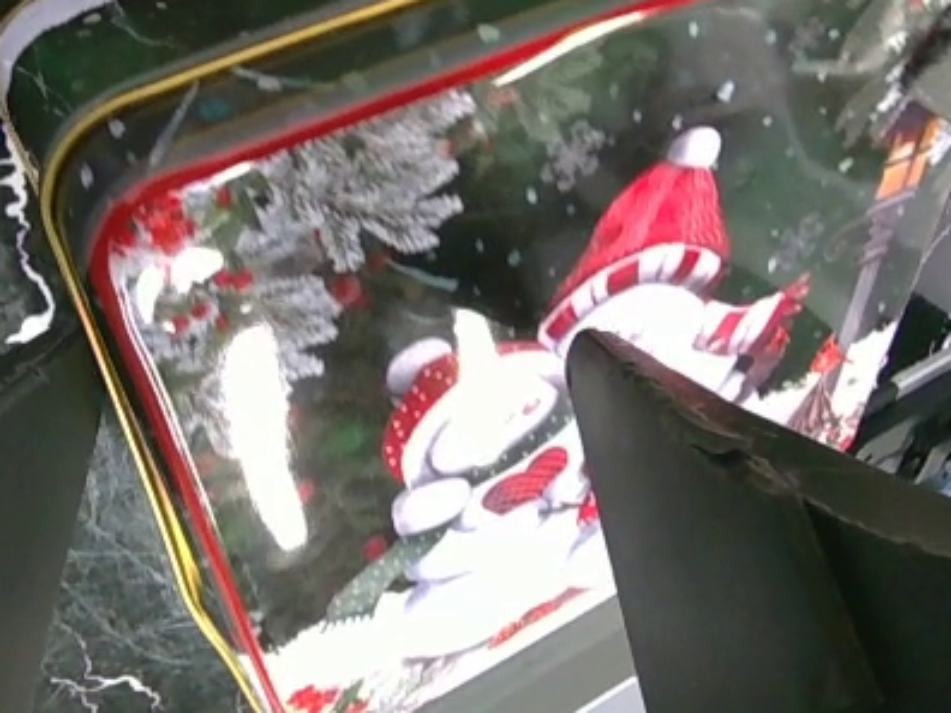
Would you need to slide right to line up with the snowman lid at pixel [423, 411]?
Yes.

